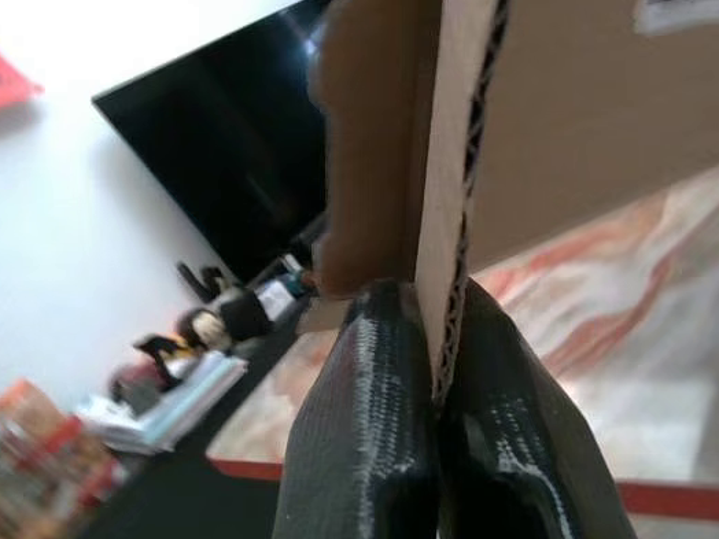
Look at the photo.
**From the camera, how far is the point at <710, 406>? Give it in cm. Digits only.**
17.9

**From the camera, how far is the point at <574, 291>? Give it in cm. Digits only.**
31.2

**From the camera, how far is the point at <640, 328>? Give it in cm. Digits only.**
24.3

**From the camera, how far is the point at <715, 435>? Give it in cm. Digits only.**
16.9

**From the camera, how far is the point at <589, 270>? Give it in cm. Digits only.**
32.3

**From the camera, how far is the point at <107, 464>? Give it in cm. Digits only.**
106.3

